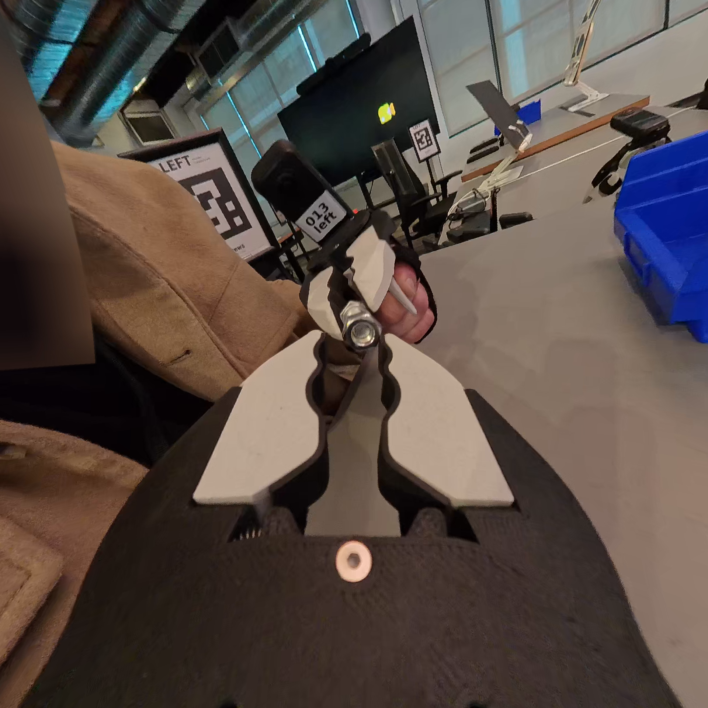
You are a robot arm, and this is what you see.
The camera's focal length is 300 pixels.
### does the camera sit more than 1.8 metres from the surface at (252, 47)
Answer yes or no.
yes

### Tell me the distance between the camera and the surface at (651, 96).
3.34 metres

### Given the surface at (587, 429) and the surface at (515, 44), return the one farther from the camera.
the surface at (515, 44)

### the surface at (475, 110) vs the surface at (169, 11), which is further away
the surface at (475, 110)

### Tell me the distance from the viewpoint to the surface at (399, 207).
1.88 metres

### Give me the direct distance from the surface at (651, 96) to the surface at (399, 207).
3.92 metres

